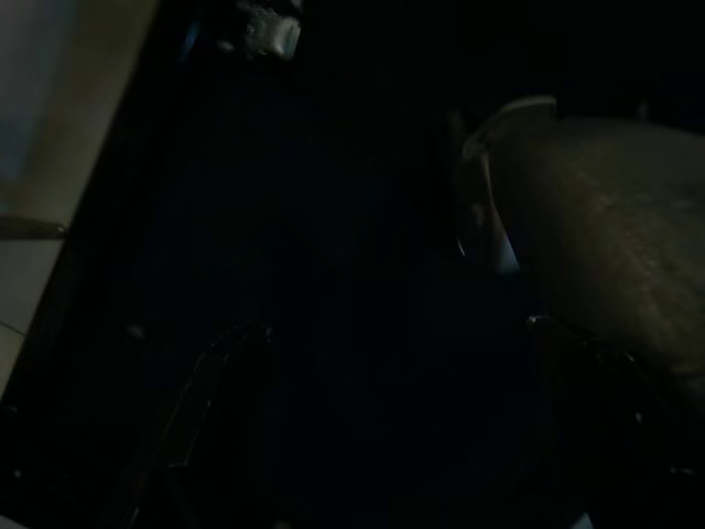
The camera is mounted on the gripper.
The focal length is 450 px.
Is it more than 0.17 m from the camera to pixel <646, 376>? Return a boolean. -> false
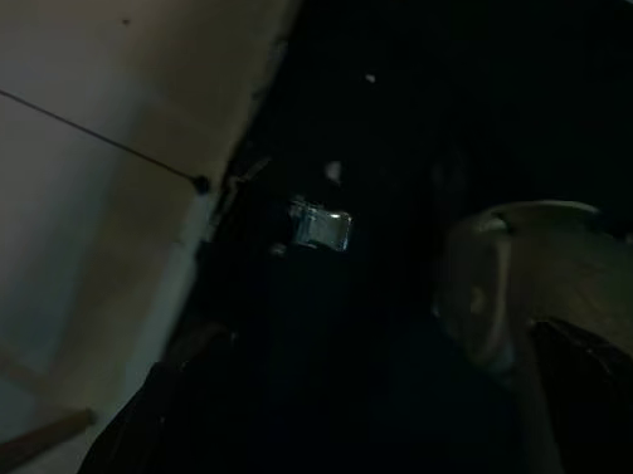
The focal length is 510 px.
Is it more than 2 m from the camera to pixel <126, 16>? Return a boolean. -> false
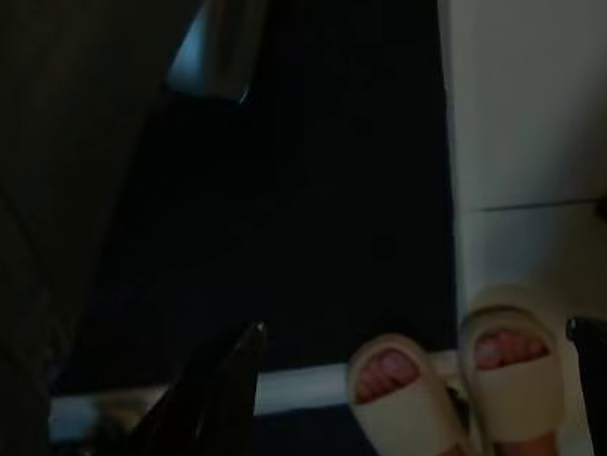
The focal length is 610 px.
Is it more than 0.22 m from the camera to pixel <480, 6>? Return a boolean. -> true
